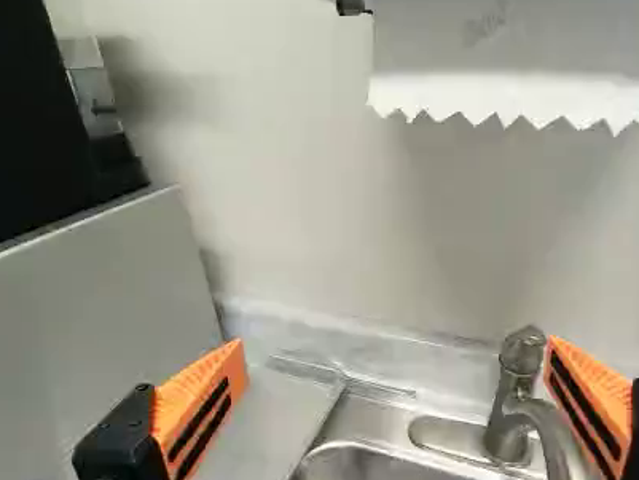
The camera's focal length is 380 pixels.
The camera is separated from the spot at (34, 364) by 17.1 inches.
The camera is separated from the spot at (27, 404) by 17.0 inches.
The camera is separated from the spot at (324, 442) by 20.5 inches.
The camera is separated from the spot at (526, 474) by 16.4 inches.
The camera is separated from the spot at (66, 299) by 17.9 inches.
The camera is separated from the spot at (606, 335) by 17.1 inches.
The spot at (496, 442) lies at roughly 17.1 inches from the camera.
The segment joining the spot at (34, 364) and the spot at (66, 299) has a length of 2.7 inches.
